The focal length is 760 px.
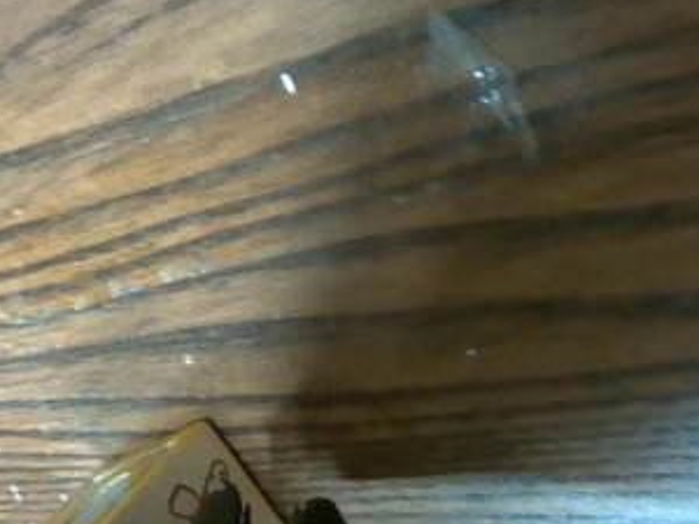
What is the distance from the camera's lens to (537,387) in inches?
3.49

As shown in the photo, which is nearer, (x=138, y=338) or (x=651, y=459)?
(x=651, y=459)

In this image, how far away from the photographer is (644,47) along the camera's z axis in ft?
0.231

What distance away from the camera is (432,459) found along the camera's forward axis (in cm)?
9.9

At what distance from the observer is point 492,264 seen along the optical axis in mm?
84

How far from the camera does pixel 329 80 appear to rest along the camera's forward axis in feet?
0.271

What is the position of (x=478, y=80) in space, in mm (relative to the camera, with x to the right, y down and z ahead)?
(13, -18, 77)

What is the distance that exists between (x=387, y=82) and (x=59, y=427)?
0.085 m

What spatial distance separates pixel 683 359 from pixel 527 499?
27 millimetres

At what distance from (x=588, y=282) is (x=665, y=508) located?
0.029 m

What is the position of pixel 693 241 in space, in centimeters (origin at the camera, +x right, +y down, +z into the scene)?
(3.3, -0.2, 7.6)

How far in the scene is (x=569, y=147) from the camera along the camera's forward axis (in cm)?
7.6

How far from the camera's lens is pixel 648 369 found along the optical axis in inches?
3.26

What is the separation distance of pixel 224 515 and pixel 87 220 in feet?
0.150

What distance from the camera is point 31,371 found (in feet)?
0.402

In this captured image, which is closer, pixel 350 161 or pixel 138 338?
pixel 350 161

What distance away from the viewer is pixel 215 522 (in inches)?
3.30

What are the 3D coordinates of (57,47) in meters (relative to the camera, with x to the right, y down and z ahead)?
(-0.038, -0.028, 0.094)
